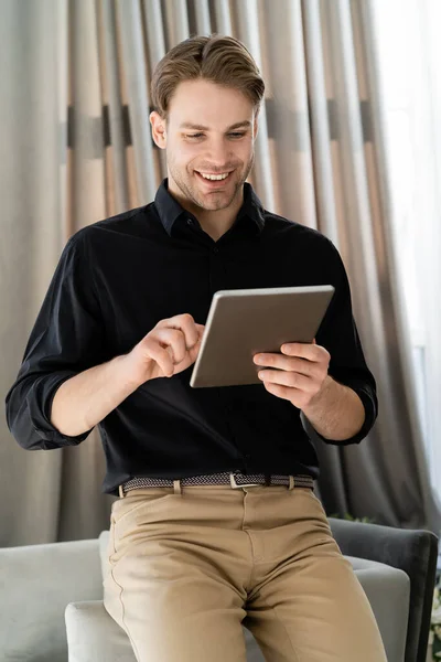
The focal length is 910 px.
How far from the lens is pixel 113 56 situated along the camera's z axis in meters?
2.89

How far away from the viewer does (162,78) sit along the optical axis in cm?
167

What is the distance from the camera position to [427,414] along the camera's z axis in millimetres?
3232

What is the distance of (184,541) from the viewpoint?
1.45 metres

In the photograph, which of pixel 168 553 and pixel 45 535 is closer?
pixel 168 553

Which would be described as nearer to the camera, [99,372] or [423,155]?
[99,372]

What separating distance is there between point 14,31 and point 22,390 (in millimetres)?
1616

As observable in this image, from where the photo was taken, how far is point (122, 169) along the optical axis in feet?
9.45

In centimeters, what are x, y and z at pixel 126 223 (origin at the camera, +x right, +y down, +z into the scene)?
(-18, -20, 172)

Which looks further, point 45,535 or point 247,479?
point 45,535

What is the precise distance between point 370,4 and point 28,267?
58.3 inches

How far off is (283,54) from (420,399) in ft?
4.26

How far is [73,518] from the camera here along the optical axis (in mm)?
2830

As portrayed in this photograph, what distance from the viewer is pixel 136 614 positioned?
53.0 inches

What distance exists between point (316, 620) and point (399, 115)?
92.5 inches

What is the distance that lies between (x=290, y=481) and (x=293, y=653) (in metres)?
0.30

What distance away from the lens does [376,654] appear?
134 centimetres

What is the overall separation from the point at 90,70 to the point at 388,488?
66.7 inches

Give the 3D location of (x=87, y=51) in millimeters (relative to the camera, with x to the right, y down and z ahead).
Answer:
(-419, -881, 2881)

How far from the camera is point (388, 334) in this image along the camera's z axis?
3.17 metres

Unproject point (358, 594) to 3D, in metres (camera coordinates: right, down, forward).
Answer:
(0.21, 0.41, 1.42)
